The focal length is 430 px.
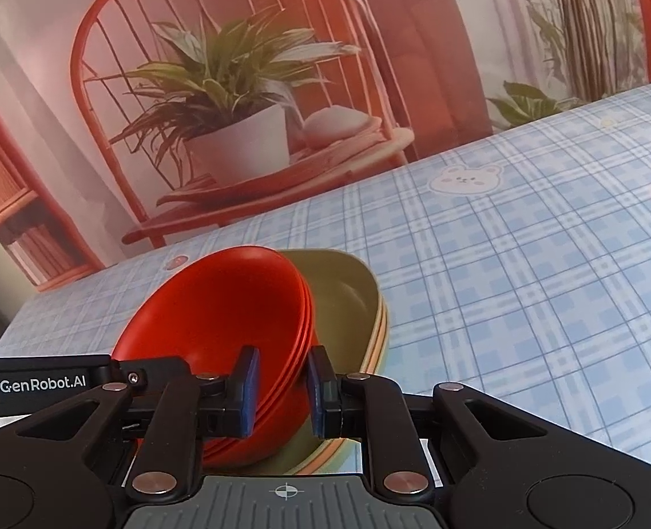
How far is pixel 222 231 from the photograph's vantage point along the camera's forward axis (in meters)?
0.442

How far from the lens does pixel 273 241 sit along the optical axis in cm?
38.4

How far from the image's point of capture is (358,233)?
34.2 cm

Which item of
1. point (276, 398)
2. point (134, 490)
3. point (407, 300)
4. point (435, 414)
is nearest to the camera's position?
point (134, 490)

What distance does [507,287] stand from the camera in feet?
0.784

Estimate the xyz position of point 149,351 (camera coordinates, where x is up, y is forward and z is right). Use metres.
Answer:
(-0.044, 0.196, -0.086)

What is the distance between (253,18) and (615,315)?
0.468 m

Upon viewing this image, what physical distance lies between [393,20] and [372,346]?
427 mm

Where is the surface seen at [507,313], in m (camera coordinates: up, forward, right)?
(-0.027, 0.225, 0.103)

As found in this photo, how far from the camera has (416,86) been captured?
511 millimetres

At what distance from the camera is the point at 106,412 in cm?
7.2

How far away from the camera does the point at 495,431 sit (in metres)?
0.077

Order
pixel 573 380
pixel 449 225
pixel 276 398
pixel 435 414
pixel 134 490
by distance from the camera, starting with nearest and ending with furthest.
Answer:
1. pixel 134 490
2. pixel 435 414
3. pixel 276 398
4. pixel 573 380
5. pixel 449 225

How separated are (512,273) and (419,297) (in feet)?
0.200

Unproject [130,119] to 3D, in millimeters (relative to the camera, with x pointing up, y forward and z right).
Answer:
(197, 509, -259)

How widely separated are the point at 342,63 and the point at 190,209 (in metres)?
0.304

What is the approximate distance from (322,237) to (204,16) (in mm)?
315

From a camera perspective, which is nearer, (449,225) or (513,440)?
(513,440)

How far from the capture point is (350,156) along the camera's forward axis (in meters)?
0.560

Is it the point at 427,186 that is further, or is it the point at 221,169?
the point at 221,169

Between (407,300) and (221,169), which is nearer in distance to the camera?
(407,300)

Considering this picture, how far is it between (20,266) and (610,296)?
0.866 metres

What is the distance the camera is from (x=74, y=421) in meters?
0.071
